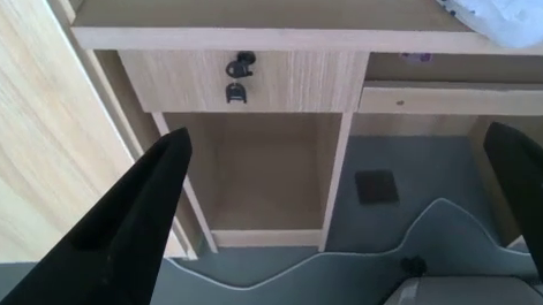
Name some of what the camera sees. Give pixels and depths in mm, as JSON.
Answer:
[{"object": "open cubby", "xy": [261, 175], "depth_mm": 940}]

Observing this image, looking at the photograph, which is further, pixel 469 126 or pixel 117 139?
pixel 469 126

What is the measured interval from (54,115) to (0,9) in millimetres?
147

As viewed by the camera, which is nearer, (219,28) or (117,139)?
(219,28)

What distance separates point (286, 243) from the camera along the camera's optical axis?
92.4 centimetres

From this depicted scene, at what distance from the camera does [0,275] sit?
0.95 meters

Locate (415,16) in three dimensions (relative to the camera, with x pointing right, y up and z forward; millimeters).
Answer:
(159, 150, 408)

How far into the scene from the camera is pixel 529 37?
0.37 m

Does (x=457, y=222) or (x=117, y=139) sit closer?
(x=117, y=139)

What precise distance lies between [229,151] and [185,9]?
0.59 meters

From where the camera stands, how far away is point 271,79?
0.46 meters

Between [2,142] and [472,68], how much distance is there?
642mm

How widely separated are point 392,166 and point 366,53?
27.90 inches

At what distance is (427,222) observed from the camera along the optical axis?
38.28 inches

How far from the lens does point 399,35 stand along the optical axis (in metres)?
0.40

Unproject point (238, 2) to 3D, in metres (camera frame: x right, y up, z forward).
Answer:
(-0.037, 0.166, 0.423)

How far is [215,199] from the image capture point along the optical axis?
0.89 metres

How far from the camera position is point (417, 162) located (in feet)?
3.55
